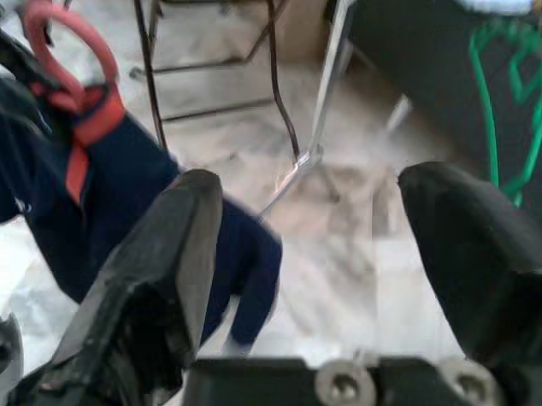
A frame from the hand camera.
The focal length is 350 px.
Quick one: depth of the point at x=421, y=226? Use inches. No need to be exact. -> Roughly 3 inches.
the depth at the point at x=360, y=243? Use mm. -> Around 1066 millimetres.
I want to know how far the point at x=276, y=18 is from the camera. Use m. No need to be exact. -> 1.02 metres, roughly.
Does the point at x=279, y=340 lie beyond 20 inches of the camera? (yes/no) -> Yes
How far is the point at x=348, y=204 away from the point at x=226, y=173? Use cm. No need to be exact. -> It's about 41 centimetres.
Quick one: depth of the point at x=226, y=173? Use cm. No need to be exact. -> Close to 112 centimetres.
